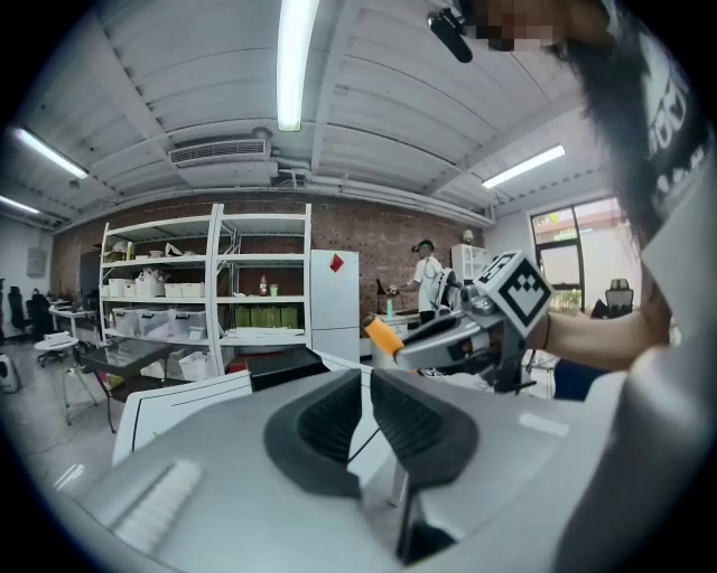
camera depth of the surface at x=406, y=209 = 2.92 m
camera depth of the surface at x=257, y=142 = 1.38 m
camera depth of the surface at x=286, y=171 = 1.83 m
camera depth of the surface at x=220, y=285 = 1.93 m
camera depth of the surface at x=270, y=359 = 0.55 m
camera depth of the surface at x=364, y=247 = 2.66 m
